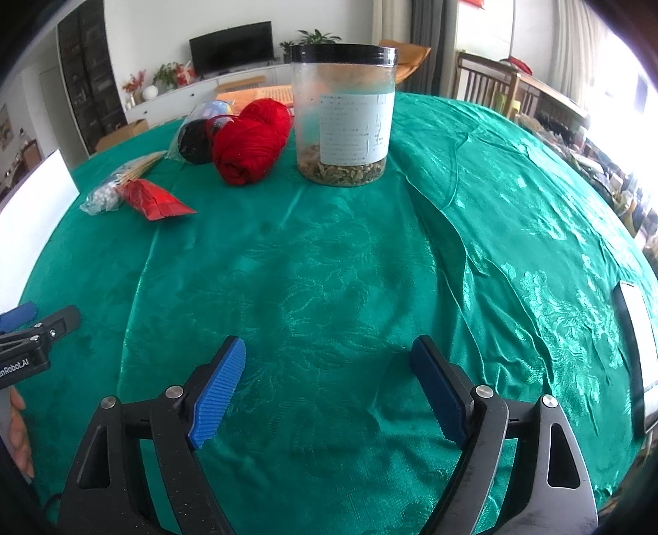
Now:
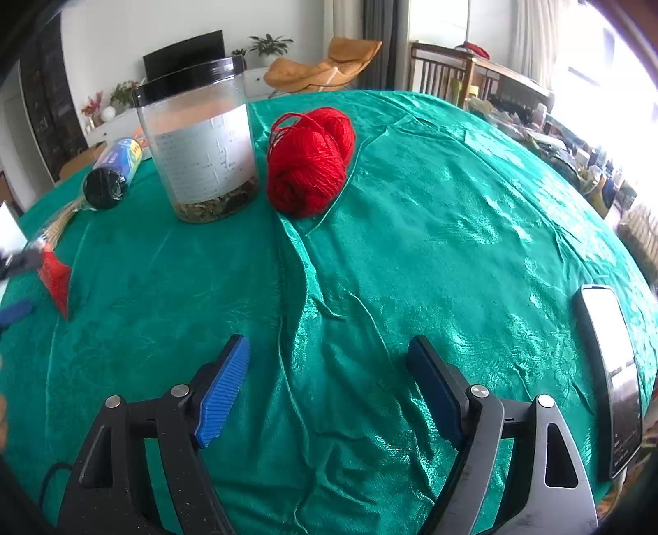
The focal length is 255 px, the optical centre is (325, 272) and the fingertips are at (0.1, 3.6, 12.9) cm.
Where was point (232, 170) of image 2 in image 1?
[379, 145]
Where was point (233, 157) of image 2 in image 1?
[383, 133]
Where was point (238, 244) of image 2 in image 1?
[385, 208]
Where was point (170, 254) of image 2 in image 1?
[311, 208]
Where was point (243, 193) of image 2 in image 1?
[379, 167]
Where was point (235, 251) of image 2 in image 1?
[383, 214]
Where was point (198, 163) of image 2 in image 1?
[357, 130]
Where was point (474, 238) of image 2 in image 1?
[550, 234]
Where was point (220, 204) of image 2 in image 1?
[361, 172]
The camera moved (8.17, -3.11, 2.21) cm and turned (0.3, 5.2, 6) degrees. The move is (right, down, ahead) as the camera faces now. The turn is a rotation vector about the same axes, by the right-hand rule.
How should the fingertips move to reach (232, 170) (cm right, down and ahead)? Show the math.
In image 1: (379, 145)
Lens distortion: too large to triangulate
Depth ≈ 16.3 cm
Right of the camera ≈ -6.7 cm
Down from the camera ≈ -7.2 cm
From the fingertips = (right, down, depth) − fingertips = (-6.7, -7.2, 16.3) − (0.1, 3.6, 12.9) = (-6.8, -10.8, 3.4) cm
Between the fingers? no
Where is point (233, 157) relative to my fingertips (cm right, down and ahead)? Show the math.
In image 1: (383, 133)
Lens distortion: too large to triangulate
Depth ≈ 15.7 cm
Right of the camera ≈ -6.5 cm
Down from the camera ≈ -8.0 cm
From the fingertips = (right, down, depth) − fingertips = (-6.5, -8.0, 15.7) − (0.1, 3.6, 12.9) = (-6.6, -11.6, 2.8) cm
Between the fingers? no
